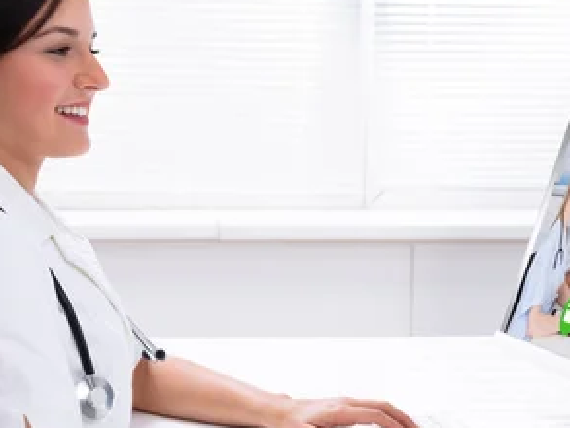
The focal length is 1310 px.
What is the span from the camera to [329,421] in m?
1.51

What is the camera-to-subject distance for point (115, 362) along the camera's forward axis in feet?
4.55

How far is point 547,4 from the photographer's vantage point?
3.27 m

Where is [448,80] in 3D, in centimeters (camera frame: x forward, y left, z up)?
(327, -41, 33)

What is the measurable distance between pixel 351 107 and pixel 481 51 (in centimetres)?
36

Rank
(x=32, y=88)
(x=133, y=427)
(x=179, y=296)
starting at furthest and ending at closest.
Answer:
(x=179, y=296) > (x=133, y=427) > (x=32, y=88)

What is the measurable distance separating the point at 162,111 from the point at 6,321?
6.81 ft

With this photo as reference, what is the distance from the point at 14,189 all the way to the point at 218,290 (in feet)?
5.50

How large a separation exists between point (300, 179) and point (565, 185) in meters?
1.70

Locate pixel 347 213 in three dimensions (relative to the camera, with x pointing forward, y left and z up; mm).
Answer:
(3241, -154, 2)

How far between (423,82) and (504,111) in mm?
220

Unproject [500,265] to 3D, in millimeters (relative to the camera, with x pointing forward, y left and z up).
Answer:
(3056, -506, -121)

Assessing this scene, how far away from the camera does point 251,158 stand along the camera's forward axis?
3.24m

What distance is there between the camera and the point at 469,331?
3.06m

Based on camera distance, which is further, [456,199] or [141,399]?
[456,199]

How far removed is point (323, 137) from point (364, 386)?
1518mm

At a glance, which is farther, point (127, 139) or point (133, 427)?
point (127, 139)

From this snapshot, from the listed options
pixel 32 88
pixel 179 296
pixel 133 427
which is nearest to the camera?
pixel 32 88

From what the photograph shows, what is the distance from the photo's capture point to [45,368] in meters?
1.16

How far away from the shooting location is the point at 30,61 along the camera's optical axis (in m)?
1.37

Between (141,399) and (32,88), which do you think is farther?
(141,399)

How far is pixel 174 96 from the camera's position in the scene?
320cm

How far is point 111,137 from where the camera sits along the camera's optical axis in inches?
126
